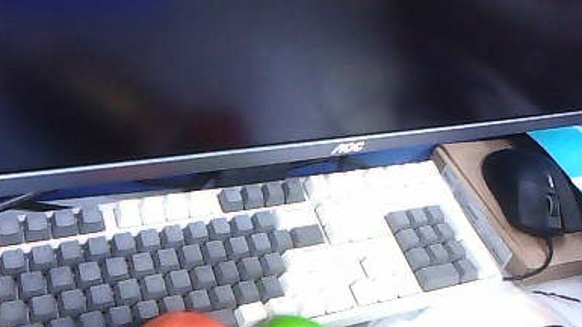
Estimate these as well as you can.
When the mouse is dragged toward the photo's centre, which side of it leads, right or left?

Left

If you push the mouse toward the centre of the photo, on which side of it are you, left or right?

Right

